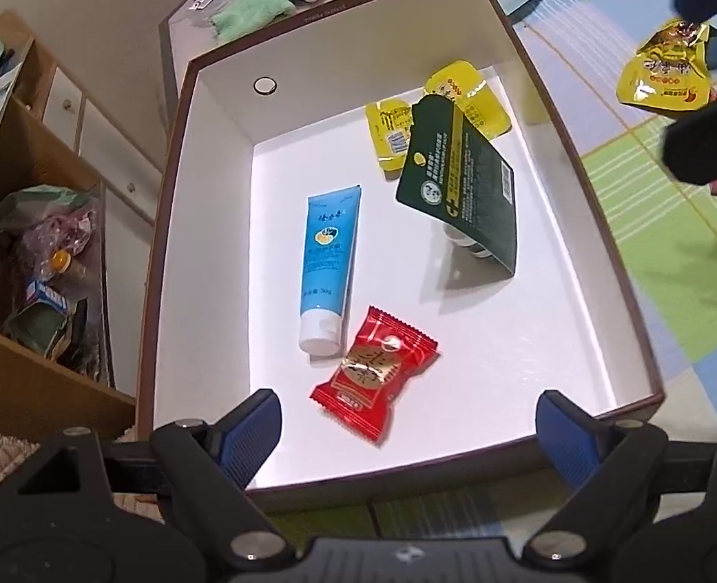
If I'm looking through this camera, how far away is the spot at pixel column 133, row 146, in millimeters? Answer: 1407
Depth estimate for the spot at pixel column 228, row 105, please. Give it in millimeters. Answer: 434
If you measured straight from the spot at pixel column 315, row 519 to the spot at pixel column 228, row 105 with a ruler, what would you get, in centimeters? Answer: 35
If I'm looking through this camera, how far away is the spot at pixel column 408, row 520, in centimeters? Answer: 29
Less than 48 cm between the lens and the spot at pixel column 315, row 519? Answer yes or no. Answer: Yes
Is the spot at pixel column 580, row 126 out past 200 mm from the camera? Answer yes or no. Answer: Yes
